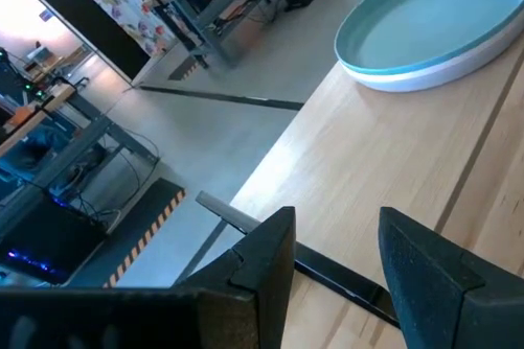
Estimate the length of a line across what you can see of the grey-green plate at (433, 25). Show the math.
Real size ≈ 18.8 cm
Edges: (336, 32), (519, 32)
Apparent size = 519 - 336 = 183 px
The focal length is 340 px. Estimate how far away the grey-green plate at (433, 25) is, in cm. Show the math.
Distance = focal length * real size / apparent size = 340 * 18.8 / 183 = 34.9 cm
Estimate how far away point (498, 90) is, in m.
0.262
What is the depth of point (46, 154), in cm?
259.0
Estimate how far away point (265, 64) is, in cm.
315.4
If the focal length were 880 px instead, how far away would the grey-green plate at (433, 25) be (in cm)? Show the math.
Distance = focal length * real size / apparent size = 880 * 18.8 / 183 = 90.4 cm
